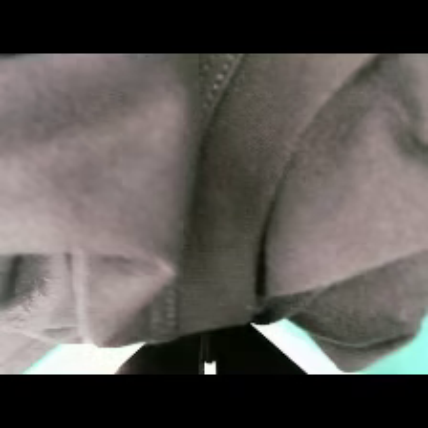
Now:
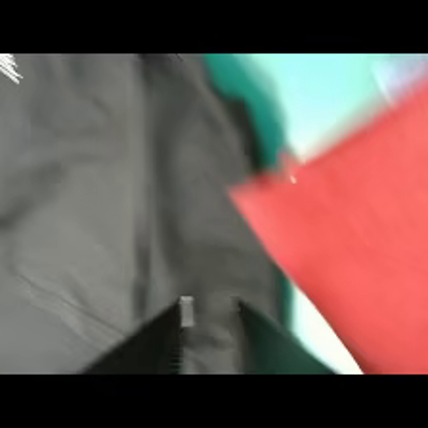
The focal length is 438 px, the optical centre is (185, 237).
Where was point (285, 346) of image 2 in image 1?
on the gripper
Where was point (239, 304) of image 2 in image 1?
on the gripper
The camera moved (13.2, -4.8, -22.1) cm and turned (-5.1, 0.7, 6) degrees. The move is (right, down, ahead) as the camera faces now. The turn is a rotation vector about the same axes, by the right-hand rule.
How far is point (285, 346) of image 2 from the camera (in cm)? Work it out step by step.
Match in image 1: it moves with the camera, so can't triangulate
Depth by eye ≈ 11.9 cm
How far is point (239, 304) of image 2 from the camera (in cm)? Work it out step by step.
Match in image 1: it moves with the camera, so can't triangulate
Depth by eye ≈ 15.8 cm
